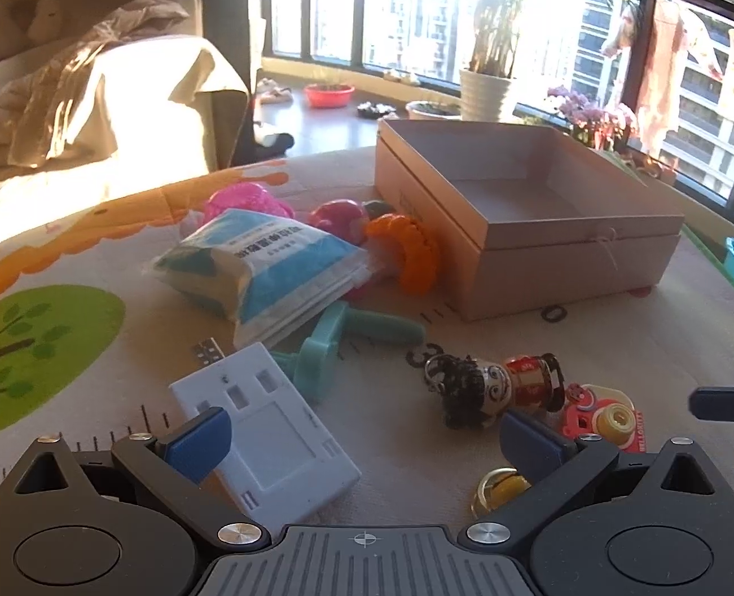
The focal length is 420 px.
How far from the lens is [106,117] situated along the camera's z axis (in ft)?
2.122

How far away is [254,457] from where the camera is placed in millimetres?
152

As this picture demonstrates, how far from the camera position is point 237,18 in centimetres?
112.1

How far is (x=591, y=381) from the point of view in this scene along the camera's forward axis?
0.222m

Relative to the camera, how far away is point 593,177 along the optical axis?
350 mm

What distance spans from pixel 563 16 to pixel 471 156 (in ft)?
6.487

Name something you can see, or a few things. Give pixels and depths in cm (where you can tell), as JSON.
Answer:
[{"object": "orange toy", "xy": [408, 252], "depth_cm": 25.4}, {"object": "open pink cardboard box", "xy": [531, 218]}, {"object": "doll keychain", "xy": [492, 382], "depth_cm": 18.5}, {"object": "white plastic adapter", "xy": [264, 433], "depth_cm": 15.8}, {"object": "blue packet", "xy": [261, 270], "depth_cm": 21.2}]

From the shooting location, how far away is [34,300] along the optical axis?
9.81 inches

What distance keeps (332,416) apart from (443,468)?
59 mm

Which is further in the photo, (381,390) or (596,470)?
(381,390)

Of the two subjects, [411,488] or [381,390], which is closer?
[411,488]

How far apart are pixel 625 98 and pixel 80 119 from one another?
2103 millimetres

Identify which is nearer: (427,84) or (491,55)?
(491,55)

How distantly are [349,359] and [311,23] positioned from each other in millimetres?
3635

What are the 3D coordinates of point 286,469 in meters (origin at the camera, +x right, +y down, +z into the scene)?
(-0.031, 0.066, 0.151)

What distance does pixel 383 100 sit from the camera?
2.555 m

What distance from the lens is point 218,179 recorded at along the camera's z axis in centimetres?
39.8

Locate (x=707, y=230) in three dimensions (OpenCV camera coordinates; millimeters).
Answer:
(1534, -317, 1443)
